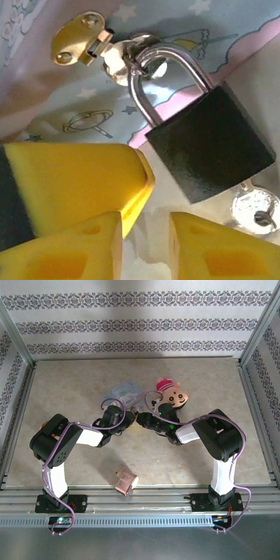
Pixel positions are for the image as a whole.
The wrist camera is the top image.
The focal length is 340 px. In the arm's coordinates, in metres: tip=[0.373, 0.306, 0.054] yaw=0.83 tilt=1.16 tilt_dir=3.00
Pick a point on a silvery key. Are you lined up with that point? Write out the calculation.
Silvery key: at (258, 211)
Where the gripper would land if lowered straight down: (239, 231)
Error right in the image ≈ 0.009 m
Error up in the image ≈ 0.005 m
Image right, in the arm's axes = (cos(yaw), sin(yaw)) = (cos(0.83), sin(0.83)) = (0.675, 0.738)
Image up, in the arm's axes = (-sin(yaw), cos(yaw)) = (-0.738, 0.675)
Move = error right × image right + error up × image up = 0.009 × (0.675, 0.738) + 0.005 × (-0.738, 0.675) = (0.002, 0.010) m
Goal = tip + move = (0.373, 0.306) + (0.002, 0.010) = (0.375, 0.316) m
Distance to move = √(0.002² + 0.010²) = 0.010 m
Lined up (within 0.02 m)? 0.010 < 0.02, so yes
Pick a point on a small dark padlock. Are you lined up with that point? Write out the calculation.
Small dark padlock: at (211, 149)
Where the gripper would land if lowered straight down: (239, 231)
Error right in the image ≈ 0.015 m, after correcting for the viewing angle (in raw pixels, the point is left of the landing spot)
Error up in the image ≈ 0.021 m
Image right, in the arm's axes = (cos(yaw), sin(yaw)) = (cos(0.83), sin(0.83)) = (0.675, 0.738)
Image up, in the arm's axes = (-sin(yaw), cos(yaw)) = (-0.738, 0.675)
Move = error right × image right + error up × image up = 0.015 × (0.675, 0.738) + 0.021 × (-0.738, 0.675) = (-0.005, 0.025) m
Goal = tip + move = (0.373, 0.306) + (-0.005, 0.025) = (0.368, 0.331) m
Distance to move = √((-0.005)² + 0.025²) = 0.025 m
Lined up (within 0.02 m)? 0.025 ≥ 0.02, so no
